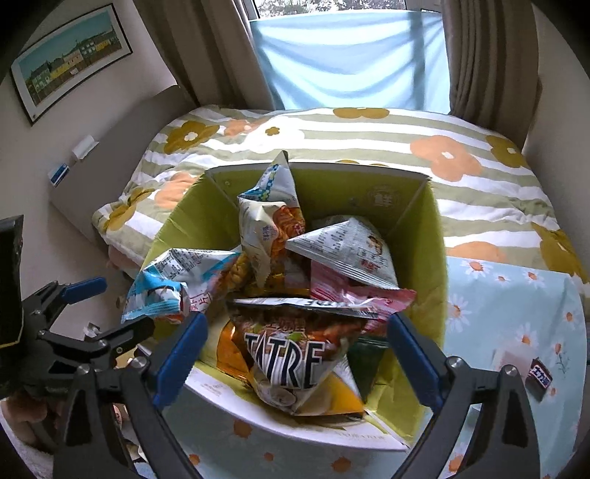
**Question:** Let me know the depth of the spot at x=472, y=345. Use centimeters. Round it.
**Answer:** 21 centimeters from the camera.

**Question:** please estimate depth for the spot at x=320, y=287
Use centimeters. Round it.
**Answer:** Close to 23 centimeters.

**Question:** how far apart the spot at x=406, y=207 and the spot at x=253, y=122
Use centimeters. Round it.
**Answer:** That's roughly 112 centimeters.

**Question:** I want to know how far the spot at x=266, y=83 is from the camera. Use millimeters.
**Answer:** It's 1114 millimeters away.

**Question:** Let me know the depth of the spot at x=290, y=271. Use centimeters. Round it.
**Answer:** I'd estimate 27 centimeters.

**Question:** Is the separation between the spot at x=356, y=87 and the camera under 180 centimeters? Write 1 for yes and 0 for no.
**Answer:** 1

